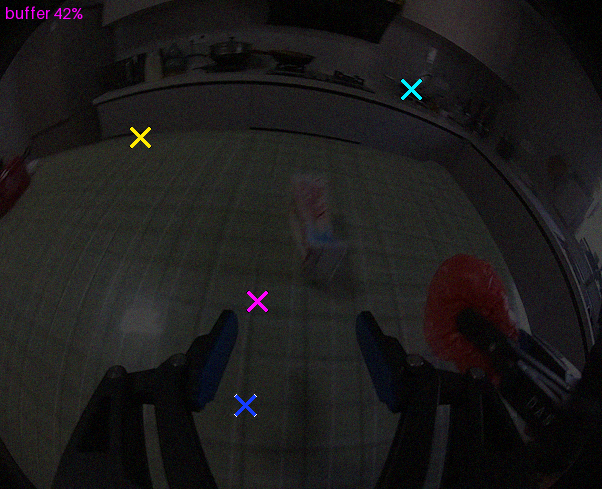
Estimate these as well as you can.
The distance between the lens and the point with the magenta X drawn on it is 18.9cm.
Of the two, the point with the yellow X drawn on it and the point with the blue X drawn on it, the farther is the point with the yellow X drawn on it.
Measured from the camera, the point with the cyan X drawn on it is 123.3cm away.
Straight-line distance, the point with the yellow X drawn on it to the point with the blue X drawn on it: 50.4cm.
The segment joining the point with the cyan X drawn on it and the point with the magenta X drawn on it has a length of 190.3cm.
